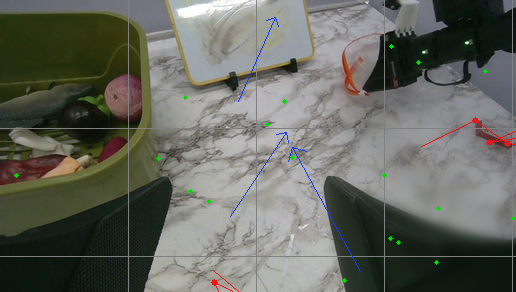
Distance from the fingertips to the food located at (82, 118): 13.5 inches.
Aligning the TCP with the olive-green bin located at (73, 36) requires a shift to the left.
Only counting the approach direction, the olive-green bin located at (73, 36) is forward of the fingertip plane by 11.6 inches.
